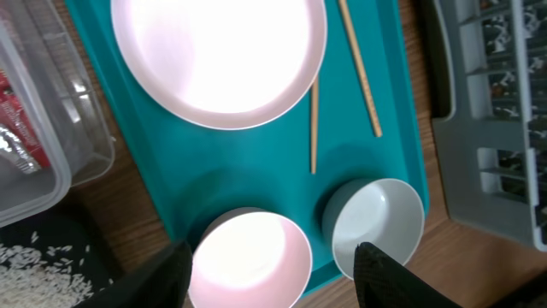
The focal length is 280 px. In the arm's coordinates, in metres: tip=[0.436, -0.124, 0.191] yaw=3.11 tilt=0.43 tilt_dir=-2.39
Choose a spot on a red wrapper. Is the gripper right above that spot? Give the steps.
Red wrapper: at (14, 119)
Where the gripper would land: (212, 159)
Error right in the picture: about -0.138 m
Error up in the picture: about 0.041 m
Picture right, in the arm's axes = (cos(yaw), sin(yaw)) = (cos(3.11), sin(3.11)) = (-1.000, 0.032)
Picture up, in the arm's axes = (-sin(yaw), cos(yaw)) = (-0.032, -1.000)
Move = error right * picture right + error up * picture up = -0.138 * (-1.000, 0.032) + 0.041 * (-0.032, -1.000) = (0.137, -0.045) m
Goal = tip + move = (0.436, -0.124) + (0.137, -0.045) = (0.573, -0.169) m
Length of the move = sqrt(0.137^2 + (-0.045)^2) = 0.144 m
Lined up (within 0.02 m)? 0.144 >= 0.02, so no
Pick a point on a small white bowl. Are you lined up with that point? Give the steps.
Small white bowl: at (373, 214)
Where the gripper would land: (212, 159)
Error right in the picture: about 0.196 m
Error up in the picture: about -0.077 m
Picture right, in the arm's axes = (cos(yaw), sin(yaw)) = (cos(3.11), sin(3.11)) = (-1.000, 0.032)
Picture up, in the arm's axes = (-sin(yaw), cos(yaw)) = (-0.032, -1.000)
Move = error right * picture right + error up * picture up = 0.196 * (-1.000, 0.032) + (-0.077) * (-0.032, -1.000) = (-0.194, 0.083) m
Goal = tip + move = (0.436, -0.124) + (-0.194, 0.083) = (0.242, -0.041) m
Length of the move = sqrt((-0.194)^2 + 0.083^2) = 0.211 m
Lined up (within 0.02 m)? 0.211 >= 0.02, so no
